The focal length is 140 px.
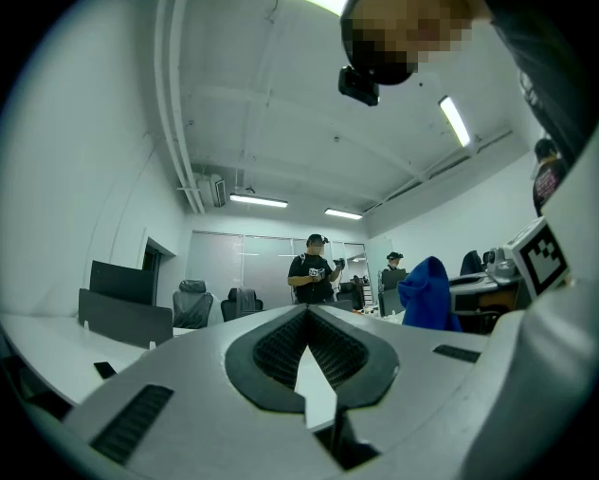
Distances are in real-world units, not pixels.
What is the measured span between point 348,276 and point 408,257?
5.733 ft

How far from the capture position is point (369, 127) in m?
1.893

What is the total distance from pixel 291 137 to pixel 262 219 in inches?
77.40

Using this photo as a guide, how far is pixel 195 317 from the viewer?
132.2 centimetres

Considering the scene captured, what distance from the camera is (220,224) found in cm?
302.0

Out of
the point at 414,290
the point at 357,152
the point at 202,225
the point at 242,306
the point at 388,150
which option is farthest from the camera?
the point at 202,225

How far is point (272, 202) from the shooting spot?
278.8 cm

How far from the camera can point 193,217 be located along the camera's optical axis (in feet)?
9.232

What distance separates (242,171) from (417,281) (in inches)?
137.44

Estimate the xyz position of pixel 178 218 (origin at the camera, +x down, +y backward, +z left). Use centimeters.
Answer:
(-42.2, -240.6, 246.3)

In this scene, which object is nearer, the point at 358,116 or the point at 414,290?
the point at 414,290

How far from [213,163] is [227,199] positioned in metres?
1.000

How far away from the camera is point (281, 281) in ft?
10.348

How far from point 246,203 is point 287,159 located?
147.3 cm

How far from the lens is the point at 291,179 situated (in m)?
3.294

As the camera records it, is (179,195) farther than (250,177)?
No

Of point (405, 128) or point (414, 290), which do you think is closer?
point (414, 290)

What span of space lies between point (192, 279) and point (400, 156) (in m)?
5.009

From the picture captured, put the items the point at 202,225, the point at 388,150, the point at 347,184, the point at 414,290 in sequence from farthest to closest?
the point at 347,184 → the point at 202,225 → the point at 388,150 → the point at 414,290

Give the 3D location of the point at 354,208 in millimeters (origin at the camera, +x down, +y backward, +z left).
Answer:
(-1073, -4556, -1870)

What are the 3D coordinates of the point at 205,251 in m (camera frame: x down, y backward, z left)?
(0.258, -2.738, 2.008)

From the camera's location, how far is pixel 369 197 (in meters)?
3.735

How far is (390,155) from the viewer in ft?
7.356
